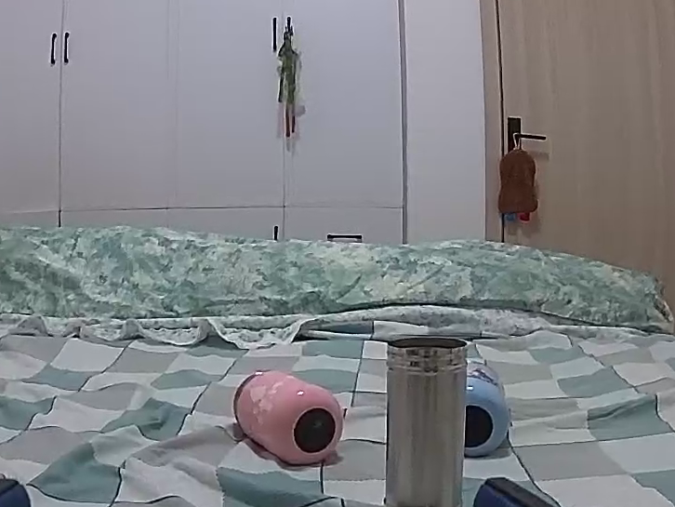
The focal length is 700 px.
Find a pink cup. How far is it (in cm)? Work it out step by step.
Pixel: (284, 412)
Edge pixels: (272, 455), (302, 380)
Size in the image = sqrt((302 - 272)^2 + (455 - 380)^2) = 81 px
Real size: about 7.6 cm
Distance from the camera = focal length * real size / size in the image = 700 * 7.6 / 81 = 65.7 cm
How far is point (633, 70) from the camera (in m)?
2.159
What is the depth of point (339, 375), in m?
0.955
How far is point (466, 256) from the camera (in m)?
1.327
